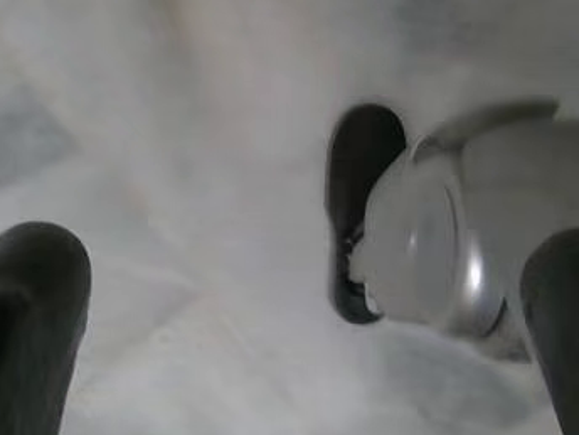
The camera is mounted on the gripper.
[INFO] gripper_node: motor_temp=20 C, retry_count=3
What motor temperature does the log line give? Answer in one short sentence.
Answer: The motor temperature is 20 C.
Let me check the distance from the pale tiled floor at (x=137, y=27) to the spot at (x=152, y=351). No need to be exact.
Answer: 29 centimeters.
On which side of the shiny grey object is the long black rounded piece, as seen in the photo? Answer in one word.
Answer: Left
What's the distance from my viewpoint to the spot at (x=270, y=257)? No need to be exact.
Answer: 62 centimeters.
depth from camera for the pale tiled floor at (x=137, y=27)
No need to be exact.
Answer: 60 centimeters.
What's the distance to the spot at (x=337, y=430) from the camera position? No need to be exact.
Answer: 64 centimeters.
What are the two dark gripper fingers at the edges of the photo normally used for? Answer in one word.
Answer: Grasping
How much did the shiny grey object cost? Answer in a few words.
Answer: Can't tell from the photo.
